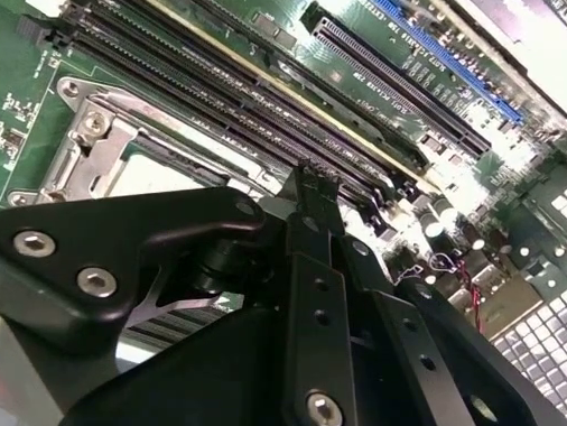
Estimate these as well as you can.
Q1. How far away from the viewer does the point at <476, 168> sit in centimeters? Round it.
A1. I'd estimate 20 cm.

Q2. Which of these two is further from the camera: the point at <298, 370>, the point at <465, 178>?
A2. The point at <465, 178> is the farther one.

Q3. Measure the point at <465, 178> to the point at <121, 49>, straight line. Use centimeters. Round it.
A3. About 15 cm.

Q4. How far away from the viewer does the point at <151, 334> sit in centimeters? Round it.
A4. 23 cm, roughly.

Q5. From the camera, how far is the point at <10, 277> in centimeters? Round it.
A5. Maybe 7 cm.

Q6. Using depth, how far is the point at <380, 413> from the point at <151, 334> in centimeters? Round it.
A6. Roughly 18 cm in a straight line.

